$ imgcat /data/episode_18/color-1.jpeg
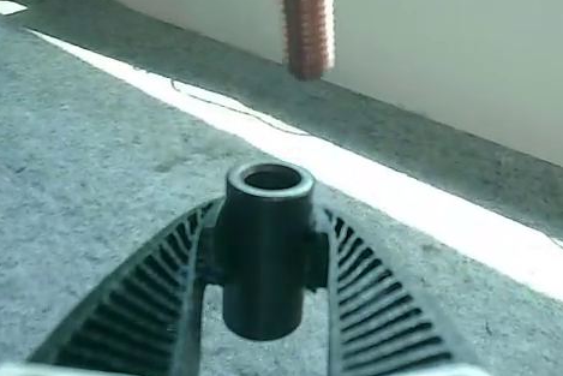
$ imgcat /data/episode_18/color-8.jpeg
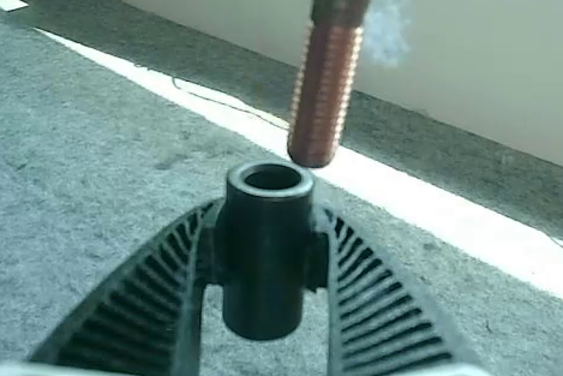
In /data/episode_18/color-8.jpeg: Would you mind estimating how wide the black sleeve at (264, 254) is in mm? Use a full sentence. The black sleeve at (264, 254) is approximately 21 mm in width.
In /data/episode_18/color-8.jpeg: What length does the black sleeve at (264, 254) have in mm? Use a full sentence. The real-world length of the black sleeve at (264, 254) comes to approximately 39 mm.
